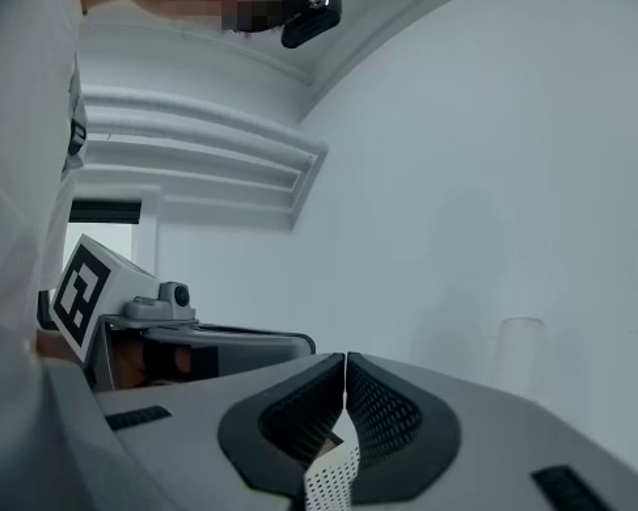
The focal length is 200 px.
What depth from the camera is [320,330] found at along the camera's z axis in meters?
1.181

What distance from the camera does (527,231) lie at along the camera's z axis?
1.239 feet

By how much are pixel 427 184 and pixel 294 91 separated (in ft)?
6.037

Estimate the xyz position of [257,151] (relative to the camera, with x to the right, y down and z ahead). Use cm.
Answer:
(-39.5, -64.1, 115.3)

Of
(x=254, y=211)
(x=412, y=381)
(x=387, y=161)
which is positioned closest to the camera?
(x=412, y=381)

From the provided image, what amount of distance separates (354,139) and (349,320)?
981 millimetres

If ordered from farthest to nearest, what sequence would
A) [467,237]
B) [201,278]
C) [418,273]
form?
[201,278] → [418,273] → [467,237]

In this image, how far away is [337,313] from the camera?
1.063 metres

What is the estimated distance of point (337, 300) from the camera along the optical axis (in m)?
1.069

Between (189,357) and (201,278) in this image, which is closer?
(189,357)

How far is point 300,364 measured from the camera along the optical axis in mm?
89

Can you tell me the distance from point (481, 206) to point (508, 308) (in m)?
0.335

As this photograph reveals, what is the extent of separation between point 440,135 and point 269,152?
99.0cm

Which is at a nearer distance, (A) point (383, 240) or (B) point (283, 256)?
(A) point (383, 240)

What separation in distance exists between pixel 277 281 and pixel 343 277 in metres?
0.582

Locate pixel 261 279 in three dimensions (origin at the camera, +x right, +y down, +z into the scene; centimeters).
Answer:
(-39.9, 16.5, 136.2)

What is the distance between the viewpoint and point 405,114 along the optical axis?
72.0 cm

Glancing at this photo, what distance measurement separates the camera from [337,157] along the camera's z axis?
1.115m

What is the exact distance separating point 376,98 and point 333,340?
4.431ft

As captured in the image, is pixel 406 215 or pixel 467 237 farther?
pixel 406 215

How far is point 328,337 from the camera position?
44.01 inches

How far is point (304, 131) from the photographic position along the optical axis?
58.52 inches

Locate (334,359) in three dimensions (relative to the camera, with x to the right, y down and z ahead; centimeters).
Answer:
(0.7, 5.5, 9.7)
